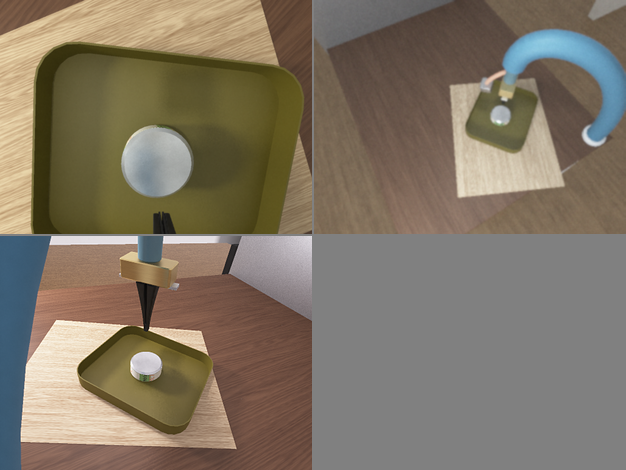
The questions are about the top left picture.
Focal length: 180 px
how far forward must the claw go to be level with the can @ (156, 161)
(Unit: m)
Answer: 0.098 m
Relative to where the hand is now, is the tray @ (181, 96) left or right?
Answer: Right
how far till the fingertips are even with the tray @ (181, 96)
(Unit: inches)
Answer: 5.3 in
